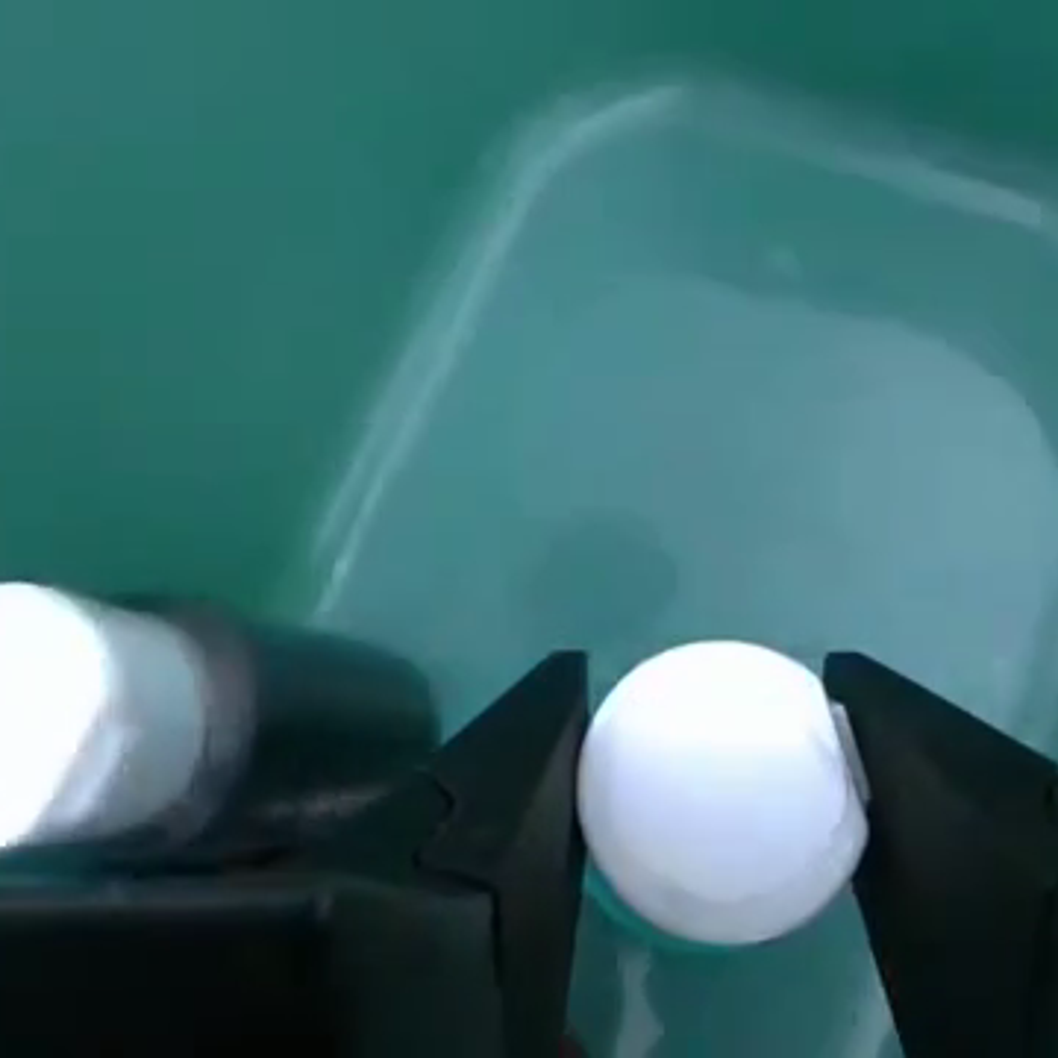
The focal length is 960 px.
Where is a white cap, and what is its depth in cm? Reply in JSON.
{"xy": [718, 797], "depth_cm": 8.2}
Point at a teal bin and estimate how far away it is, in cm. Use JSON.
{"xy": [921, 333], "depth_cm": 19.5}
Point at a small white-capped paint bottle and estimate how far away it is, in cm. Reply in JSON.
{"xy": [142, 730], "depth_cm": 9.8}
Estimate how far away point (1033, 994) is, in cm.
6.1
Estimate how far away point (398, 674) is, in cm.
17.7
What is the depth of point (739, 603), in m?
0.189
